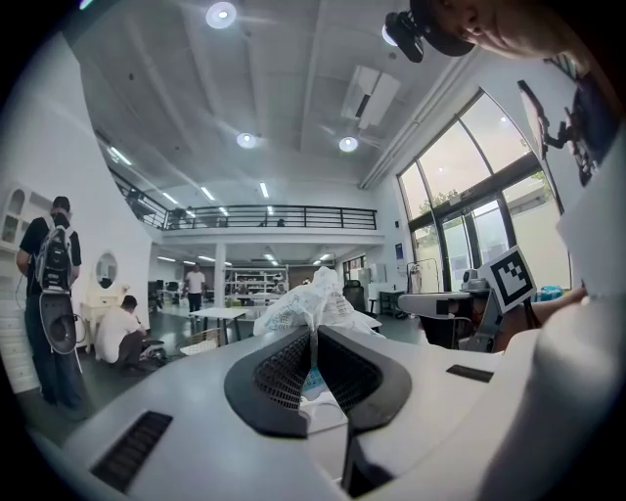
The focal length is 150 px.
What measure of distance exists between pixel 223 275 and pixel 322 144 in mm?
5366

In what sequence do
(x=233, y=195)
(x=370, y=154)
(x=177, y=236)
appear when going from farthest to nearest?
(x=233, y=195)
(x=370, y=154)
(x=177, y=236)

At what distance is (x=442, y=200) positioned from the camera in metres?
2.750

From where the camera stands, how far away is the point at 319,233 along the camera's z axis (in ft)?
14.654

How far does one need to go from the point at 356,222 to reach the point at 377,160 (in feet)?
7.533

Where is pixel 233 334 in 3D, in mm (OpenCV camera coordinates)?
(-1856, 1960, 2979)

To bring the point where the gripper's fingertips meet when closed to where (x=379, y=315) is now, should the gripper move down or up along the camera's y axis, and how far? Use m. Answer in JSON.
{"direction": "down", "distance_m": 1.933}

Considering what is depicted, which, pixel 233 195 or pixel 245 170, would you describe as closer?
pixel 245 170

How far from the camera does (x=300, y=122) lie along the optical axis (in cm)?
384.7

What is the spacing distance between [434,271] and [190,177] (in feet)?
29.572

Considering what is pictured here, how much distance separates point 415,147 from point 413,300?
506.2cm

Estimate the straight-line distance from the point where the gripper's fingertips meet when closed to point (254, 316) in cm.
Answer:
549.5

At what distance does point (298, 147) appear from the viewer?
4.778 meters

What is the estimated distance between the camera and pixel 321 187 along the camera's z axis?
17.018 ft

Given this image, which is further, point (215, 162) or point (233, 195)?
point (233, 195)

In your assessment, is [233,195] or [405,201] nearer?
[405,201]

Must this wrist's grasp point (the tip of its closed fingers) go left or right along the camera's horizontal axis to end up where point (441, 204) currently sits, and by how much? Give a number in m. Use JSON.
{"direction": "right", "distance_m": 3.010}

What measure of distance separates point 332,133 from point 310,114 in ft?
3.058

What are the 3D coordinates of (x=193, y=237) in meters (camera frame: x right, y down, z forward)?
(-3.868, -0.462, 4.042)

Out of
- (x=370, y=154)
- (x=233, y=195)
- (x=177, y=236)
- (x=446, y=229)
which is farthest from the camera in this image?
(x=233, y=195)

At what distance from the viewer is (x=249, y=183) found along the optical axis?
5.582m

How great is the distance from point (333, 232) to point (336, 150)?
120.76 inches

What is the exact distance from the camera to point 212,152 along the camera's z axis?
4.432 metres

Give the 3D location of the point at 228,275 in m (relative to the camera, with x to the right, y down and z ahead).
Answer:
(-2.753, 0.795, 4.459)

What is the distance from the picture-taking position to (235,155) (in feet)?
15.259

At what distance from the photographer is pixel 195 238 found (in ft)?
13.261

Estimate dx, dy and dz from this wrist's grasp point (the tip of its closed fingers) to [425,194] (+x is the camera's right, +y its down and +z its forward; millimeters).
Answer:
(3040, -1585, 3112)
